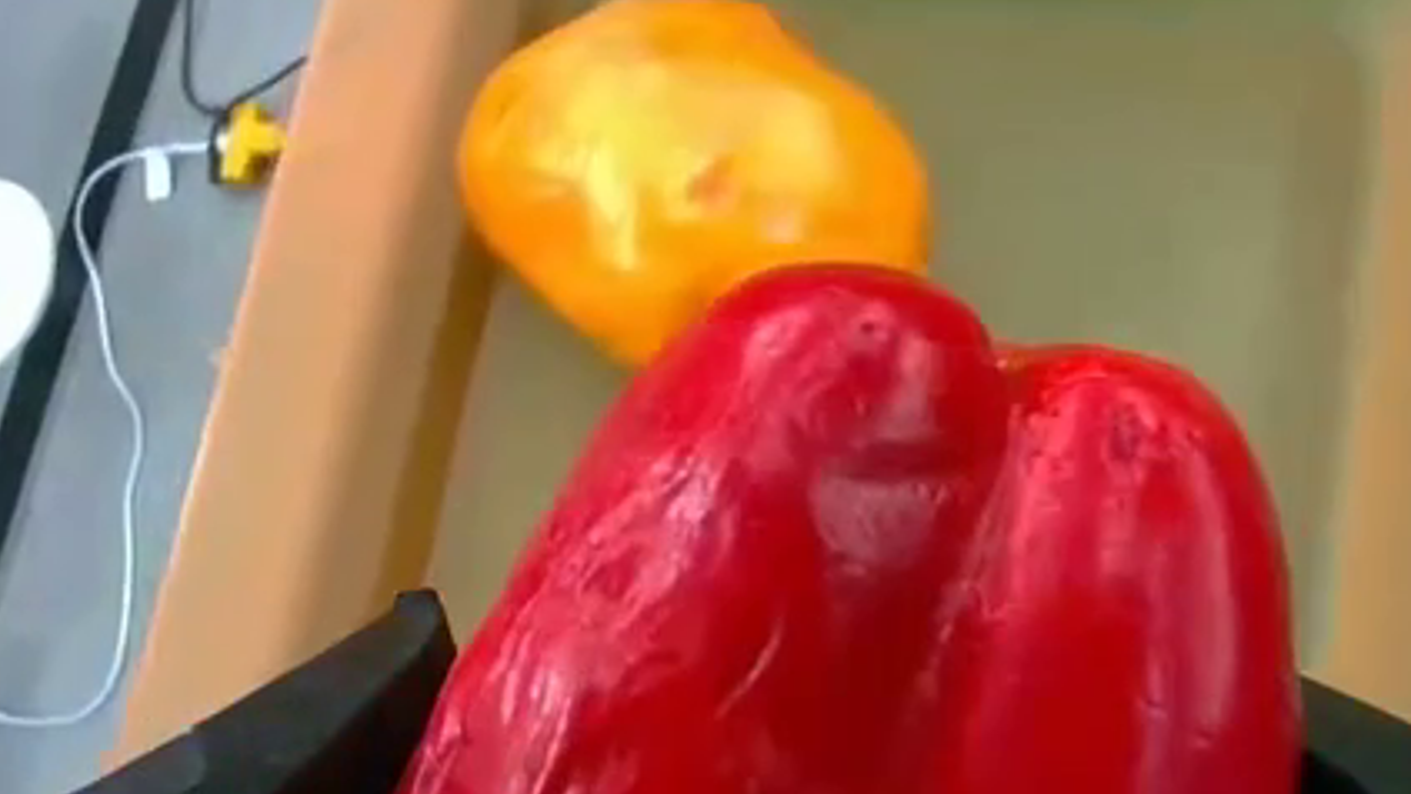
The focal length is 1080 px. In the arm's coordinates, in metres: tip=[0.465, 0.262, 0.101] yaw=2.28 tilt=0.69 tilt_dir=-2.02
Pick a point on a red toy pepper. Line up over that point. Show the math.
Red toy pepper: at (878, 675)
Going straight down, the gripper lands at: (769, 642)
Offset right in the image ≈ 0.015 m
Offset up in the image ≈ -0.007 m
Image right, in the arm's axes = (cos(yaw), sin(yaw)) = (cos(2.28), sin(2.28)) = (-0.651, 0.759)
Image up, in the arm's axes = (-sin(yaw), cos(yaw)) = (-0.759, -0.651)
Move = offset right × image right + offset up × image up = 0.015 × (-0.651, 0.759) + (-0.007) × (-0.759, -0.651) = (-0.004, 0.016) m
New position = tip + move = (0.465, 0.262) + (-0.004, 0.016) = (0.461, 0.278) m
Distance to move = √((-0.004)² + 0.016²) = 0.016 m
Lined up before moving (within 0.02 m)? 0.016 < 0.02, so yes
